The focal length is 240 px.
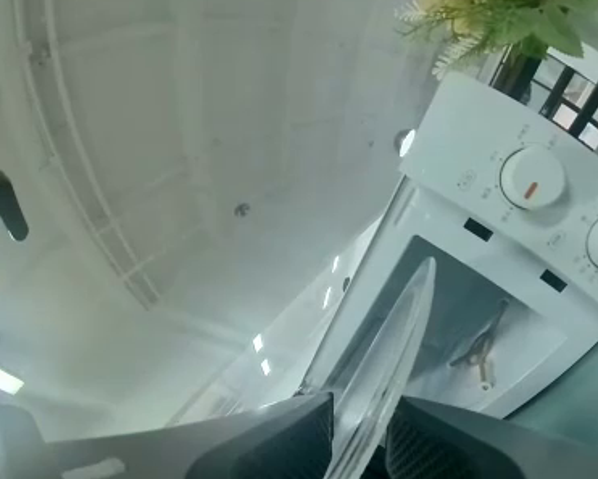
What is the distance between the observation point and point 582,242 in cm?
8.9

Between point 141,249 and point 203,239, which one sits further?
point 203,239

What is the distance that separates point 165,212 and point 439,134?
3.001 metres

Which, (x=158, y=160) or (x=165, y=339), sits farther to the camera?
(x=165, y=339)

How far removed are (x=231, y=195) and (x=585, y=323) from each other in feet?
10.398

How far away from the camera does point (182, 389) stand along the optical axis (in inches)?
114.06

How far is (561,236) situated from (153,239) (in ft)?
10.350

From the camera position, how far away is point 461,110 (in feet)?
0.409

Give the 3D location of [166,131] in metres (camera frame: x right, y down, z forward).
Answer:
(-1.348, -1.088, 2.393)

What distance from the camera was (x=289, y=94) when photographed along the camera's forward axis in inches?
112.06

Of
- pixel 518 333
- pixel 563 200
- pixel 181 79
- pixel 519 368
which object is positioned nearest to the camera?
pixel 563 200

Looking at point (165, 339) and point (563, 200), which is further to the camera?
point (165, 339)

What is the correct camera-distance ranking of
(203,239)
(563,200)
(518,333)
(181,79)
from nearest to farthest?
(563,200)
(518,333)
(181,79)
(203,239)

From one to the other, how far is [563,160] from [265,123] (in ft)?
10.277

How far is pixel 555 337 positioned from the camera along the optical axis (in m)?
0.132

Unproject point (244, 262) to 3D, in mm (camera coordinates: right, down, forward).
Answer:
(-757, 299, 3438)

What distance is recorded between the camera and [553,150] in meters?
0.094

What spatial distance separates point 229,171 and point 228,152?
220 mm

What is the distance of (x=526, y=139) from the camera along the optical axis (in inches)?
4.09

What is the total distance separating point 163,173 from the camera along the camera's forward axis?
254.8cm

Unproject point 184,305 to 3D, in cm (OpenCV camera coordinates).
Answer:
(-147.2, 78.8, 303.0)

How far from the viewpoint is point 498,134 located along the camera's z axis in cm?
11.4

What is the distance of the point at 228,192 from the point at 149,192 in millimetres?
873
